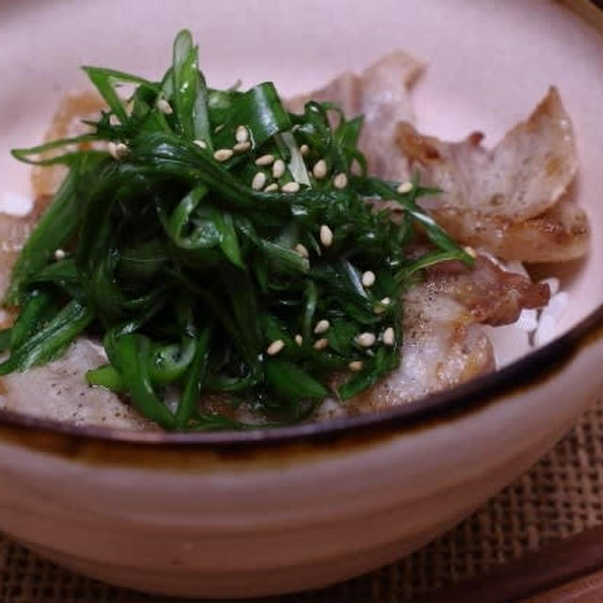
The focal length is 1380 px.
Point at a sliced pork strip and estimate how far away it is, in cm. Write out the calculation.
Pixel: (451, 330)
Endpoints: (350, 411), (513, 273)
Size in pixels = sqrt((513 - 350)^2 + (411 - 273)^2) = 214 px
Physical size ≈ 3.8 cm
Depth = focal length * physical size / size in pixels = 1380 * 3.8 / 214 = 24.5 cm
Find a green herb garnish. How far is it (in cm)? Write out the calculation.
Pixel: (219, 250)
Endpoints: (34, 231), (467, 261)
Size in pixels = sqrt((467 - 34)^2 + (261 - 231)^2) = 434 px
Physical size ≈ 7.5 cm
Depth = focal length * physical size / size in pixels = 1380 * 7.5 / 434 = 23.8 cm
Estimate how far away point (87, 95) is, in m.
0.306
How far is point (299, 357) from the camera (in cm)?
23.6
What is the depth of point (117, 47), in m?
0.313
